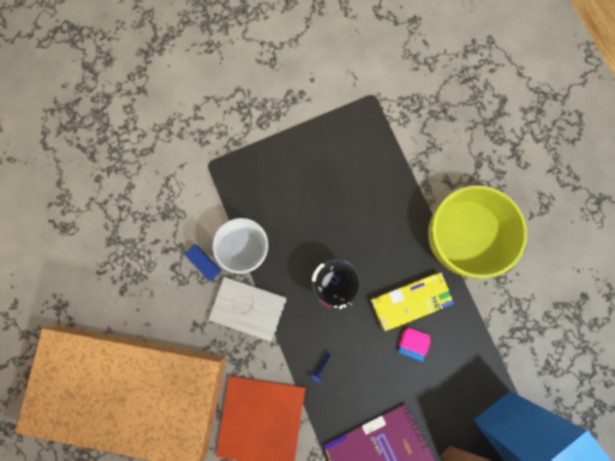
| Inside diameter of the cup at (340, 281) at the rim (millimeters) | 52 |
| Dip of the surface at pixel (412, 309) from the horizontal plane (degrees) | 0 |
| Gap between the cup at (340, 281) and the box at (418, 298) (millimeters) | 27 |
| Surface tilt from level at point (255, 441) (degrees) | 0 |
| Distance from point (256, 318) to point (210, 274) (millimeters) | 81 |
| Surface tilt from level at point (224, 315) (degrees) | 0 |
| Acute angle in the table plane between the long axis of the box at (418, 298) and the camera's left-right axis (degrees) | 21 |
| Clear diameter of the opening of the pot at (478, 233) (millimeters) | 105 |
